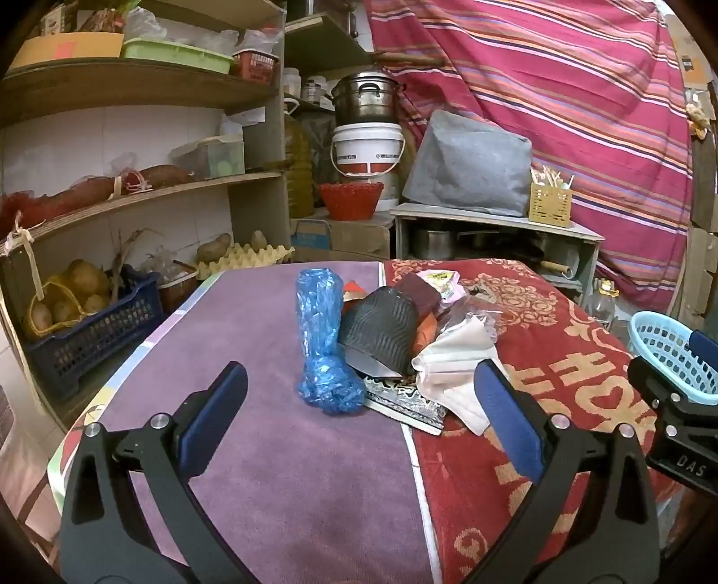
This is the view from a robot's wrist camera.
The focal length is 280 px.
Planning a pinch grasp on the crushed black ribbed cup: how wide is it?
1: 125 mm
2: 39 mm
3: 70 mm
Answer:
3
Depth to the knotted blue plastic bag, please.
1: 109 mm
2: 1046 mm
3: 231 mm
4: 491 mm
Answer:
3
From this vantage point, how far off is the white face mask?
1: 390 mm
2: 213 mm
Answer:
2
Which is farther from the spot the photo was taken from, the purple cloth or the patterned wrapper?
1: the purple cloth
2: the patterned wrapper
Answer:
2
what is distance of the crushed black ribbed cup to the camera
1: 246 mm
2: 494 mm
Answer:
1
